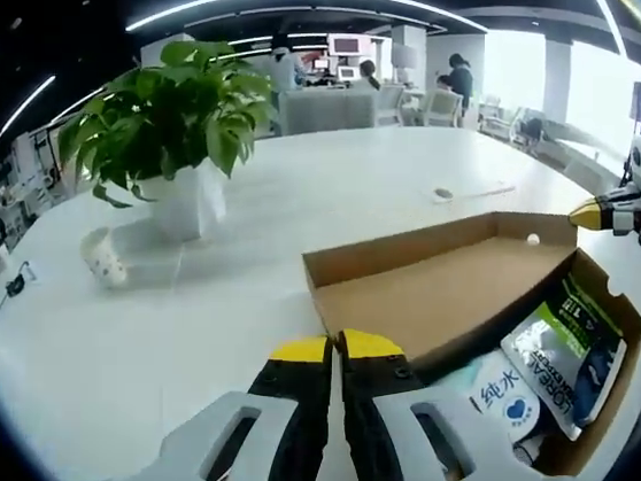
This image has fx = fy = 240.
The spot at (514, 107) is how far from the camera?
A) 1547 mm
B) 2804 mm
B)
The spot at (280, 101) is how far from the camera?
A) 1764 mm
B) 900 mm
C) 642 mm
D) 1260 mm
B)
The spot at (415, 37) is how far from the camera?
A) 4139 mm
B) 7385 mm
A)
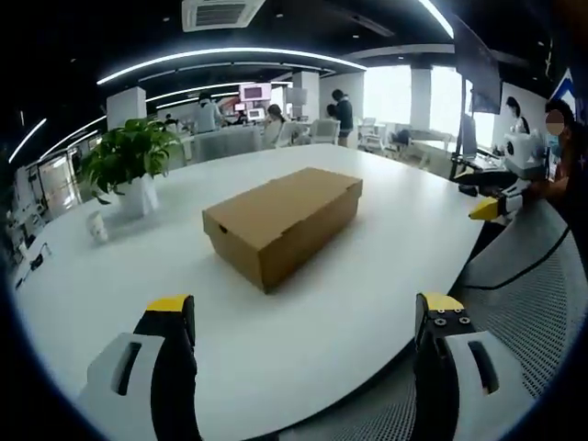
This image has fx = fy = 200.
The spot at (286, 73) is how far from the camera?
A) 5756 mm
B) 12201 mm
C) 25862 mm
D) 54818 mm
A)
The spot at (326, 242) is how far from the camera?
A) 585 mm
B) 365 mm
B)
The spot at (213, 189) is how far from the camera?
A) 625 mm
B) 313 mm
A)
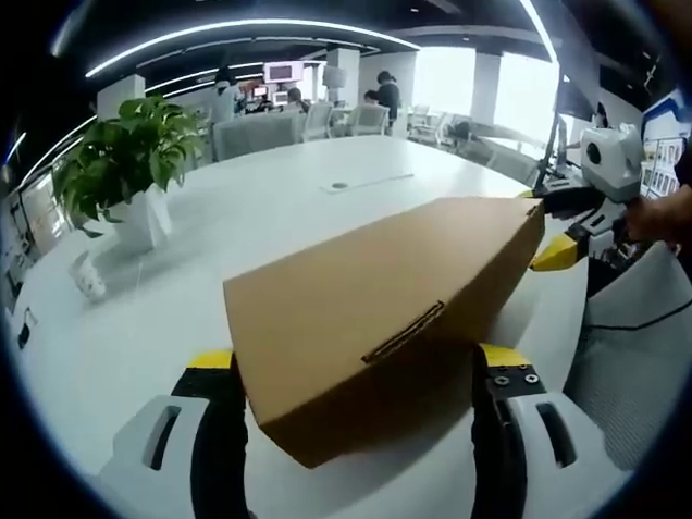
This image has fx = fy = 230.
The spot at (412, 74) is how far from the camera?
A) 4185 mm
B) 6848 mm
A)
The spot at (361, 207) is how far from the camera?
A) 221 mm
B) 103 mm
C) 1016 mm
D) 474 mm
D)
The spot at (353, 149) is how far from the camera?
A) 191 mm
B) 876 mm
C) 1877 mm
D) 409 mm
B)
